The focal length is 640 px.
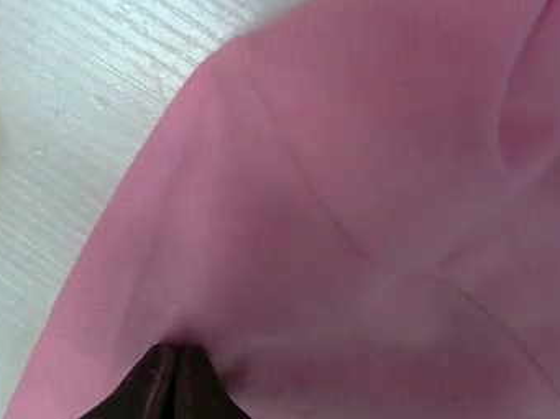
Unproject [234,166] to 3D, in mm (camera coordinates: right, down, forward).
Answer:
(-8, -7, 117)

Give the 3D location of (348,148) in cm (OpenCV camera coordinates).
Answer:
(1.1, -1.0, 11.0)

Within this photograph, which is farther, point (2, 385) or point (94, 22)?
point (2, 385)

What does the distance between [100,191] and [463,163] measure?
0.064m

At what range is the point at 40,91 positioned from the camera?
0.371 feet

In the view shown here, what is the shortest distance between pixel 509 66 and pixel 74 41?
0.068 meters

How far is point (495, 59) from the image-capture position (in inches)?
3.79

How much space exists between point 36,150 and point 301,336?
63 mm

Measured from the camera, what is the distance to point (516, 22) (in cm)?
9.3

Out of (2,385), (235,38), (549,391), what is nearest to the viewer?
(235,38)

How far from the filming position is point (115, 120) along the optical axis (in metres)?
0.113

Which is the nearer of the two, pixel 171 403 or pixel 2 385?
pixel 171 403

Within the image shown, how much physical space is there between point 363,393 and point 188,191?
0.055 metres

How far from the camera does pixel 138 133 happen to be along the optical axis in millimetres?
113

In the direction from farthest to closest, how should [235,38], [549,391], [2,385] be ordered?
[2,385] → [549,391] → [235,38]

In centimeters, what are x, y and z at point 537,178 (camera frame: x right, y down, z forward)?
(4.0, -0.4, 10.5)

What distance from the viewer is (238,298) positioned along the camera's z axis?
5.04 inches

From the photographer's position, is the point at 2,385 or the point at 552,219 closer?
the point at 552,219

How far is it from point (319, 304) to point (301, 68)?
0.045 metres

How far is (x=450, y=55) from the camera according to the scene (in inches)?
3.85

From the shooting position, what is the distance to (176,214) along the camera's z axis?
0.402ft

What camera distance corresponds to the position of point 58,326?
138 millimetres

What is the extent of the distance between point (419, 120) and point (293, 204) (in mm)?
27
